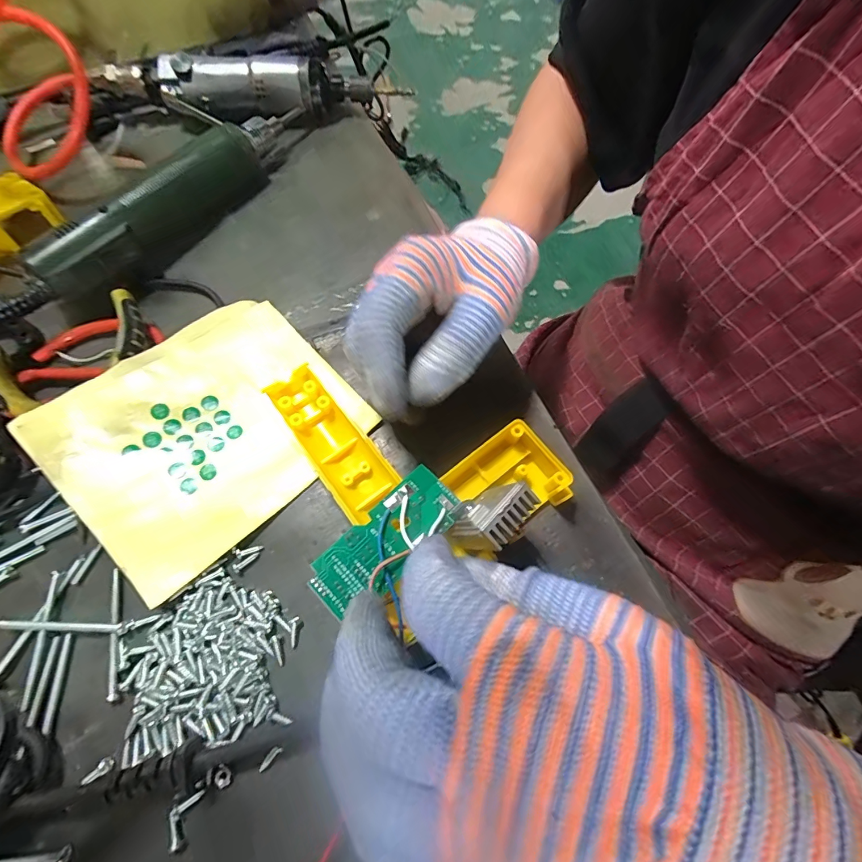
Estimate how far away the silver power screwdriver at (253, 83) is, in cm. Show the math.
Edge pixels: (94, 85), (378, 91)
True size across the line of sight ≈ 25.0 cm
Size in the image = sqrt((378 - 94)^2 + (91 - 85)^2) = 284 px
Focal length ≈ 410 px
Depth = focal length * true size / size in the image = 410 * 25.0 / 284 = 36.1 cm
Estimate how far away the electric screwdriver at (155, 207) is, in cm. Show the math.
Edge pixels: (40, 282), (288, 119)
True size across the line of sight ≈ 22.4 cm
Size in the image = sqrt((288 - 40)^2 + (282 - 119)^2) = 297 px
Depth = focal length * true size / size in the image = 410 * 22.4 / 297 = 30.9 cm
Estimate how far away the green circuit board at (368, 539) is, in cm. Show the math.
Edge pixels: (322, 603), (445, 486)
True size across the line of sight ≈ 8.0 cm
Size in the image = sqrt((445 - 322)^2 + (603 - 486)^2) = 170 px
Depth = focal length * true size / size in the image = 410 * 8.0 / 170 = 19.3 cm
